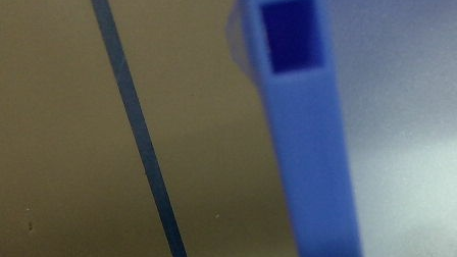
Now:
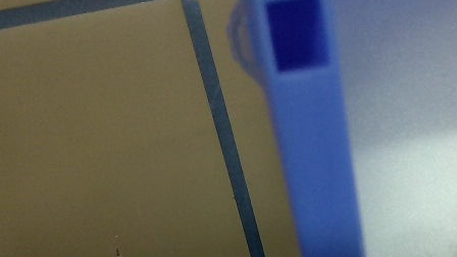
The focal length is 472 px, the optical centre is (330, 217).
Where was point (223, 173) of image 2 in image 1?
[133, 149]
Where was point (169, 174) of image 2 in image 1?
[78, 149]
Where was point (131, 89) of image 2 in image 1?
[34, 60]
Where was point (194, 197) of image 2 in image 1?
[104, 172]
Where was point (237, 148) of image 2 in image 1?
[146, 123]
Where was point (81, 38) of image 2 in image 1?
out of view
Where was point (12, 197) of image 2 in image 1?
out of view
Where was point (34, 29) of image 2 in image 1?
out of view
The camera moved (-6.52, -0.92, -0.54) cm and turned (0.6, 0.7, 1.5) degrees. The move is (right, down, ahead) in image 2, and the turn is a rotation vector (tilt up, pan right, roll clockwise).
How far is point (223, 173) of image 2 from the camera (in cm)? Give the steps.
Match in image 1: (133, 149)
Lens distortion: small
Without the rotation = (133, 149) rotated by (-0.6, -0.7, -1.5) degrees = (125, 159)
Parallax in x = 125 - 223 = -98 px
Pixels from centre = 125 - 330 = -205 px
Depth = (focal length * move right - pixels from centre * move ahead) / parallax = (472 * (-6.52) - (-205) * (-0.54)) / (-98) = (-3077.44 - 110.7) / (-98) = -3188.14 / (-98) = 32.5 cm
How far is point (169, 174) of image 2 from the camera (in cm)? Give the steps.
Match in image 1: (78, 149)
Lens distortion: small
Without the rotation = (78, 149) rotated by (-0.6, -0.7, -1.5) degrees = (69, 160)
Parallax in x = 69 - 169 = -100 px
Pixels from centre = 69 - 330 = -261 px
Depth = (focal length * move right - pixels from centre * move ahead) / parallax = (472 * (-6.52) - (-261) * (-0.54)) / (-100) = (-3077.44 - 140.94) / (-100) = -3218.38 / (-100) = 32.2 cm
